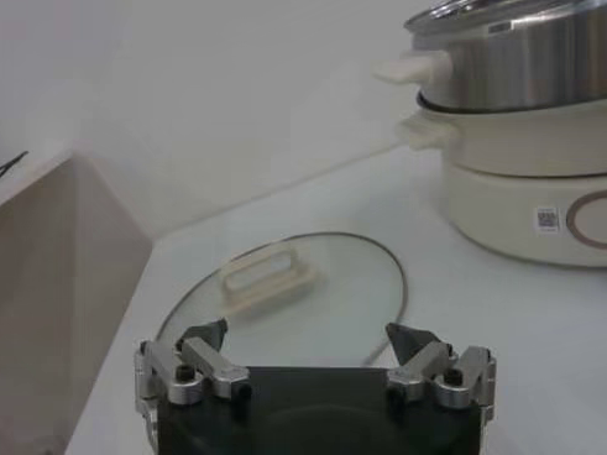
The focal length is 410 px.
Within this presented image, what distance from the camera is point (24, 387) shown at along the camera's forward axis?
0.847m

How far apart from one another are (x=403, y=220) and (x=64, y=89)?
1.811ft

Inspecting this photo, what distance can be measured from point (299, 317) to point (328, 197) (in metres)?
0.270

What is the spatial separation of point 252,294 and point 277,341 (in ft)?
0.170

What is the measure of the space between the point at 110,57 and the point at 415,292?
56.3 cm

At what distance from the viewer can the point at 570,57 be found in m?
0.258

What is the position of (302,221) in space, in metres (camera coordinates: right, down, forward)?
(-0.002, -0.008, 0.597)

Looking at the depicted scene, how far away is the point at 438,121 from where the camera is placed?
1.180 feet

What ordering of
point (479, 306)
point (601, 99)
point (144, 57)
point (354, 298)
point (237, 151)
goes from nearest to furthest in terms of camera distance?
point (601, 99) < point (479, 306) < point (354, 298) < point (144, 57) < point (237, 151)

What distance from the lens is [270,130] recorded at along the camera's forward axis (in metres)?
0.692

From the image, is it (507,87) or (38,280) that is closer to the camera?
(507,87)

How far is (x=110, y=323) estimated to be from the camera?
2.668 ft

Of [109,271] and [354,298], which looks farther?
[109,271]

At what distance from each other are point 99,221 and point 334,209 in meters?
0.432

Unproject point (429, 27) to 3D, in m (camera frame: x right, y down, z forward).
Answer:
(0.099, -0.157, 0.323)

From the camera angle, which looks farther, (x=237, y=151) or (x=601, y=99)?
(x=237, y=151)

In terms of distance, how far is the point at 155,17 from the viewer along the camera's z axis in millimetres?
598

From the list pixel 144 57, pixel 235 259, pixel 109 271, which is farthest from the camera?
pixel 109 271

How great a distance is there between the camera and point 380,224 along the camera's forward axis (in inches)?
20.41

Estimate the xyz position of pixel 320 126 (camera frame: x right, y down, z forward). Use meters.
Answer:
(0.029, -0.173, 0.700)

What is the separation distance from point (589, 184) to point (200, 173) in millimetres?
568

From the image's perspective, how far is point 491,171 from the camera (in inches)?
13.48

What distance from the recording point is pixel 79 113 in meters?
0.640
